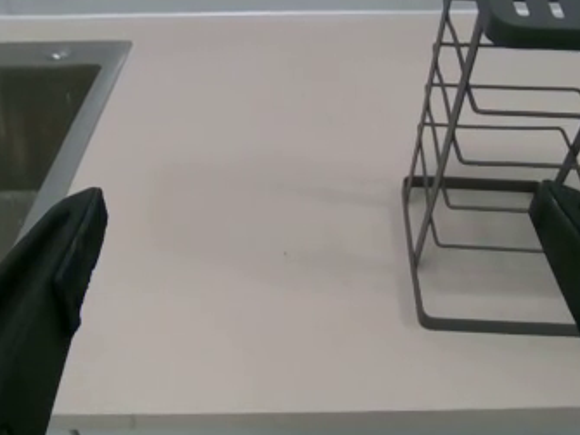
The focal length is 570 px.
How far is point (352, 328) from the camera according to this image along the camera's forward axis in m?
0.369

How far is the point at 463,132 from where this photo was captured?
54.7cm

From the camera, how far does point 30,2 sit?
0.744 metres

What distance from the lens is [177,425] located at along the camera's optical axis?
323 millimetres

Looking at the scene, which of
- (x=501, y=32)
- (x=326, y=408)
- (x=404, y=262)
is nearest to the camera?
(x=501, y=32)

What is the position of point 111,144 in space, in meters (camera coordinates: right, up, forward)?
(-0.165, 0.067, 0.525)

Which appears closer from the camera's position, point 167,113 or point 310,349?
point 310,349

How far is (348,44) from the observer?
0.687 meters

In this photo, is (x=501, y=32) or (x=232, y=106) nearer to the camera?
(x=501, y=32)

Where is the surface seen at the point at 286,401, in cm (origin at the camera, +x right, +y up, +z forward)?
(-0.2, -10.8, 32.9)

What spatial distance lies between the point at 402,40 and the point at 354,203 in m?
0.319

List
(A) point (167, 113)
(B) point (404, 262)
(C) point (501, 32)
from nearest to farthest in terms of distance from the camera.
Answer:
1. (C) point (501, 32)
2. (B) point (404, 262)
3. (A) point (167, 113)

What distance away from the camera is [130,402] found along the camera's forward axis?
326mm

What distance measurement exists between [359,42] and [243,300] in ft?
1.386

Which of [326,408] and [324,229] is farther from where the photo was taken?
[324,229]

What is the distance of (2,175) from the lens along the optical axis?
2.305ft

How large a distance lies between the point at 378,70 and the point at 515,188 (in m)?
0.233

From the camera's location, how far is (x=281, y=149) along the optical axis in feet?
1.708

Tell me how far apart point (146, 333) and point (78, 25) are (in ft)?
1.700

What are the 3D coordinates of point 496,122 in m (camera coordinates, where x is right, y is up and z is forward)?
(0.203, 0.093, 0.563)

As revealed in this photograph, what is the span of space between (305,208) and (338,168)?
6.2 centimetres

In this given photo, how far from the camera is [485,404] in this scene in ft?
1.077

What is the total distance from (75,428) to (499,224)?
336 mm
